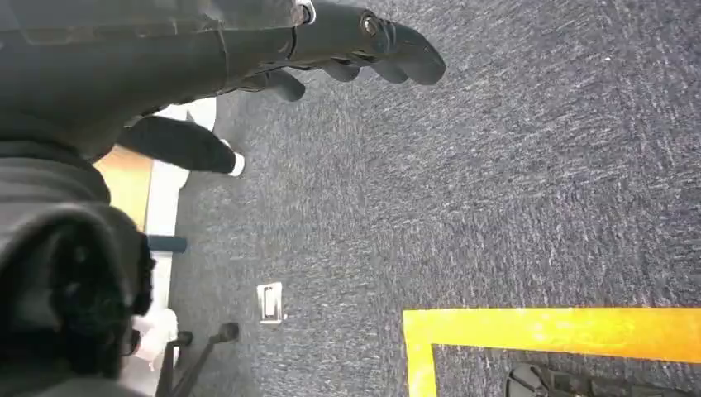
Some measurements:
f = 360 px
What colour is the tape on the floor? Yellow
Does the spot at pixel (557,336) appear closer to the camera than the spot at pixel (480,99) in this picture? Reply YES or NO. YES
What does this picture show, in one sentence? It shows a black robotic hand stretched out above a carpeted floor marked with a corner of tape.
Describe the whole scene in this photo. A black robotic hand with several fingers reaches in from the upper left over a speckled grey carpet. Yellow tape forms a corner on the floor at the lower right, with part of a black object beside it. Along the left are blurry background items, including dark chair-like legs, and a small metallic plate is set in the floor.
At what distance from the camera does the spot at pixel (581,140) appear? In inches, please. Reply in plain English. The camera sees the spot at pixel (581,140) at a depth of 18.2 inches.
I'd like to know which is nearer the camera: the carpet at (513,165) or the spot at pixel (403,112). Reply in plain English. Looking at the carpet at (513,165) and the spot at pixel (403,112), what sits nearer the lens is the carpet at (513,165).
